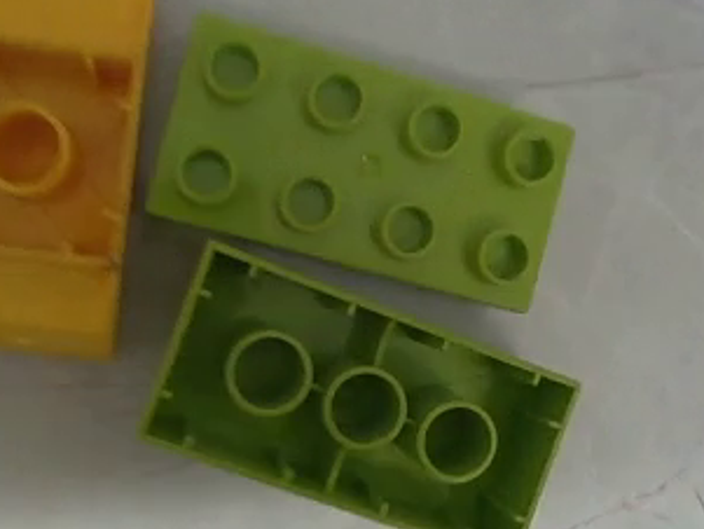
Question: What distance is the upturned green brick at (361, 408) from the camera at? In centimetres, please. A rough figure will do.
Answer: 15 cm.

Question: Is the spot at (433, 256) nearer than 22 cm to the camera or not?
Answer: Yes.

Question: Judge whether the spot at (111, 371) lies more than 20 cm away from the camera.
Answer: No.

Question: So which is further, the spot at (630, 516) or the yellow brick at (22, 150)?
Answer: The spot at (630, 516).

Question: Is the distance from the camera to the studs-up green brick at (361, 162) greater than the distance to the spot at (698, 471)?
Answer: No.

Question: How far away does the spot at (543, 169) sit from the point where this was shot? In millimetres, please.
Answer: 149 mm.

